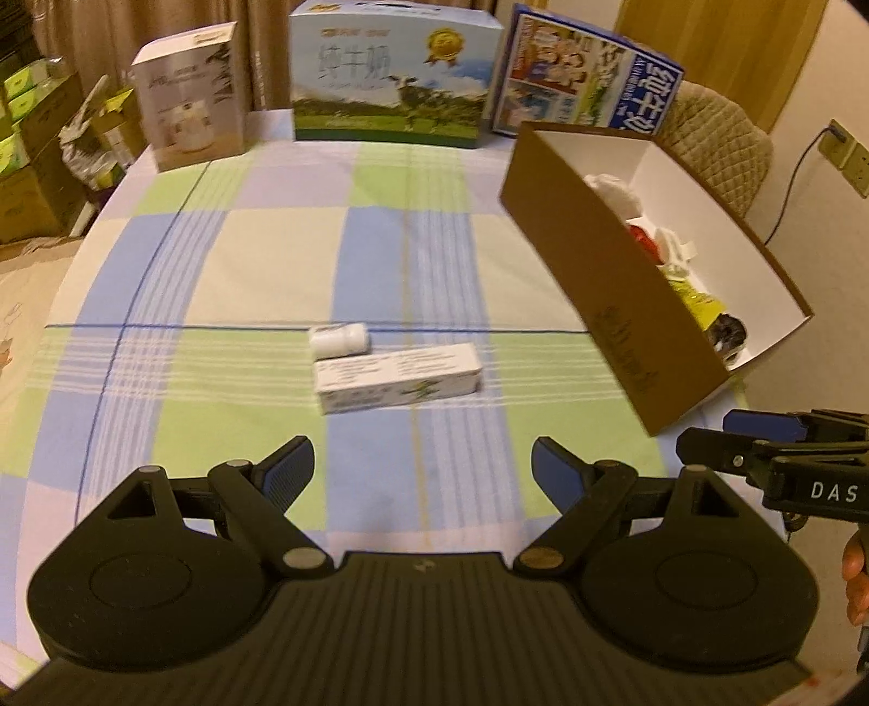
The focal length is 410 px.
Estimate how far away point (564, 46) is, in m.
0.44
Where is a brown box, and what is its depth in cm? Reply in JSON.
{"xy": [609, 292], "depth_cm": 33.9}
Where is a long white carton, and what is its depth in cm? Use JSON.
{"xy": [398, 376], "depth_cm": 29.0}
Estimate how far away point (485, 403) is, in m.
0.33
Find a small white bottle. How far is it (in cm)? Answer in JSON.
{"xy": [339, 339], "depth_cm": 31.9}
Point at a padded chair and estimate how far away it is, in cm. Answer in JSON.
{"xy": [722, 152], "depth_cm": 59.8}
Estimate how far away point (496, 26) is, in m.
0.39
